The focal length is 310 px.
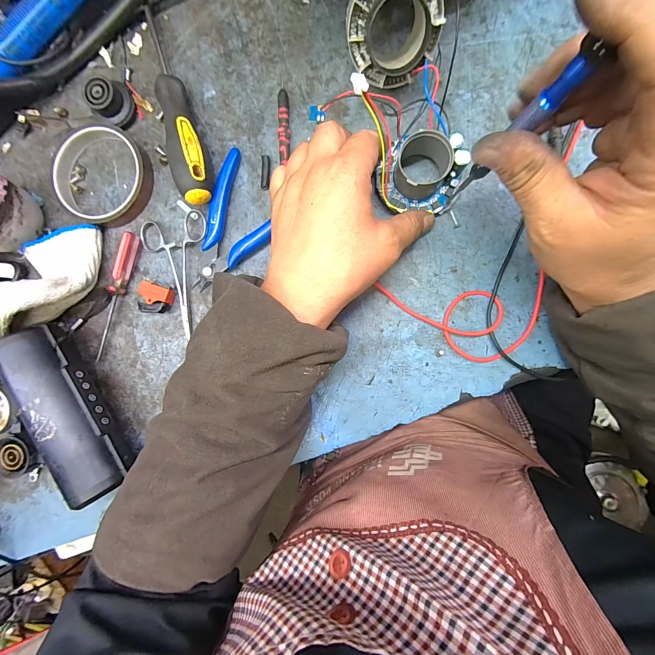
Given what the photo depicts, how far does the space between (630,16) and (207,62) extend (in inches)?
12.10

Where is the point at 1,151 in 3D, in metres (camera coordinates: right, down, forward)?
(-0.316, -0.170, 0.297)

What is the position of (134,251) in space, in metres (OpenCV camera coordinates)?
(-0.177, -0.070, 0.282)

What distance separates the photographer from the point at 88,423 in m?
0.251

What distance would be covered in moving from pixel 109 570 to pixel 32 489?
0.176 meters

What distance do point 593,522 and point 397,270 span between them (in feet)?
0.725

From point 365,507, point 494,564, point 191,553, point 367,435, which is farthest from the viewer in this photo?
point 367,435

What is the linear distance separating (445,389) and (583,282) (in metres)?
0.125

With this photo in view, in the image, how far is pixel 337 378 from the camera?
0.887 ft

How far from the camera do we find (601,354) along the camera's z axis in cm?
20.8

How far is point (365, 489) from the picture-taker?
9.87 inches

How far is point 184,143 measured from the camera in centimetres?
24.8

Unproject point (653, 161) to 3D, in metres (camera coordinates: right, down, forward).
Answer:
(0.130, -0.066, 0.122)

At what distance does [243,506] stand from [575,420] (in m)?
0.515

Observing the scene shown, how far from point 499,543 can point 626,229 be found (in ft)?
0.612

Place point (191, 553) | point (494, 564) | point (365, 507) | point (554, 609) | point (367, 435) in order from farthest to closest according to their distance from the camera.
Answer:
point (367, 435) > point (365, 507) > point (191, 553) > point (494, 564) > point (554, 609)

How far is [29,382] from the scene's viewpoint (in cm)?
24.4

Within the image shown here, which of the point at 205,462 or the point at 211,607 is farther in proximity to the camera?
the point at 211,607

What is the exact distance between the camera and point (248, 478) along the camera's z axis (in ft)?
0.691

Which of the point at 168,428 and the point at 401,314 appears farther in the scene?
the point at 401,314

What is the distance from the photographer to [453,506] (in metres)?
0.221

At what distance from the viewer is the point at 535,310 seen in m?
0.249
